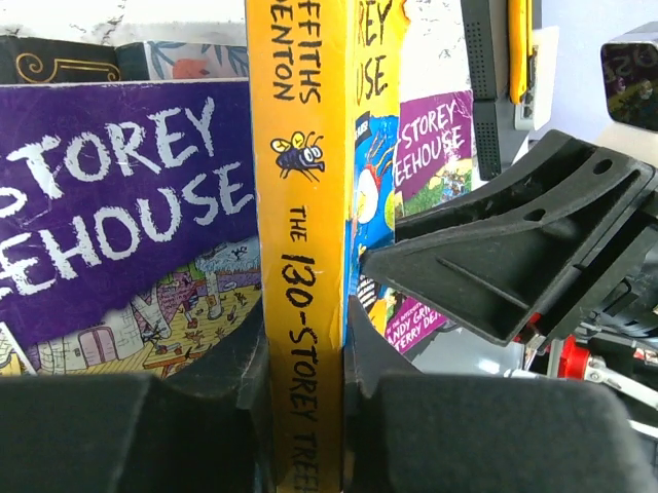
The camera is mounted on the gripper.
Estimate how far from the lens the surface at x=315, y=323 is. Give it in cm.
In camera coordinates, the surface at x=315, y=323 has a depth of 9.2 cm.
Find the depth of the surface at x=238, y=175. Give it in cm.
The camera is separated from the surface at x=238, y=175 by 13.2 cm.
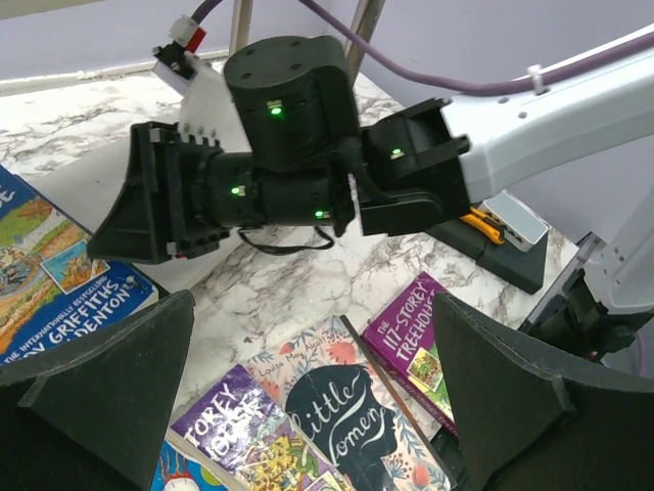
Estimate how far from the lens the surface at x=351, y=411 is. Give it in cm.
In camera coordinates, the surface at x=351, y=411 has a depth of 38.6 cm.
Find the depth of the surface at x=245, y=311. Give it in cm.
The camera is separated from the surface at x=245, y=311 by 46.3 cm.
